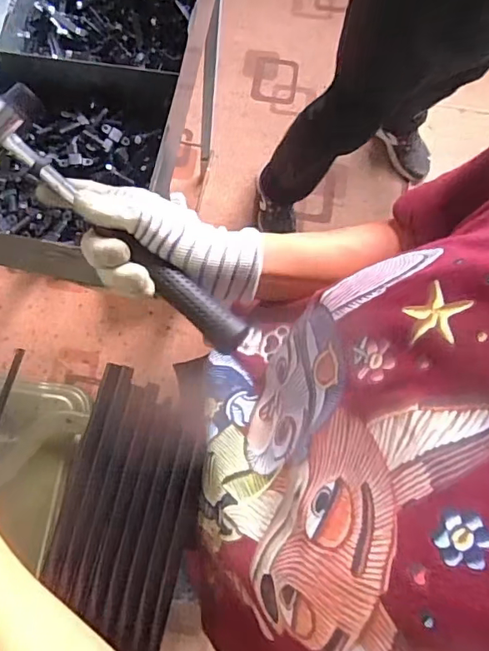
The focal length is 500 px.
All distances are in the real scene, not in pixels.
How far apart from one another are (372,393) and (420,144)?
144.9cm

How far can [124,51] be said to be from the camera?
52.6 cm

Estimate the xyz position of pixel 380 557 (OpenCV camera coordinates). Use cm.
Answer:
(4.3, 7.6, 19.5)

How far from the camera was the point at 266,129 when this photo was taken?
149.4 cm

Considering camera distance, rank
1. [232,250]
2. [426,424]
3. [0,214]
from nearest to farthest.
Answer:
[426,424], [232,250], [0,214]

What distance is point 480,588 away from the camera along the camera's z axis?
0.172 metres

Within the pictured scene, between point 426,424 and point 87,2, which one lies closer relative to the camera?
point 426,424

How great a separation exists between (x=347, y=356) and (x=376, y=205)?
1.389 meters

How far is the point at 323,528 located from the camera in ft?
0.727

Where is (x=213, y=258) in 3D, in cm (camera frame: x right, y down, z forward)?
(-2.4, -4.9, 33.1)

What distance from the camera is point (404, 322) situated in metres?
0.231

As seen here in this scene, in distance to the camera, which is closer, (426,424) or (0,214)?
(426,424)

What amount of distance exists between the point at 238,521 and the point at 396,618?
0.104 meters

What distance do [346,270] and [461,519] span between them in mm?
207

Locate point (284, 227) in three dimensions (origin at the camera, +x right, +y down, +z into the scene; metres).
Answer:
(0.100, -0.303, 1.464)

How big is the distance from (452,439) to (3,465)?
1.073m

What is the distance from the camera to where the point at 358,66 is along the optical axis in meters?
0.829

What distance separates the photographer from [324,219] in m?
1.509

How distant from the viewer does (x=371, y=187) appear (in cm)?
151.7

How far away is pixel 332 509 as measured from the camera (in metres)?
0.223

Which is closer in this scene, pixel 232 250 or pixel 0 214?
pixel 232 250

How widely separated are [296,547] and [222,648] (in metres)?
0.162

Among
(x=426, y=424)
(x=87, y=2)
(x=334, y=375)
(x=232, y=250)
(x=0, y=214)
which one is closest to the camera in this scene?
(x=426, y=424)
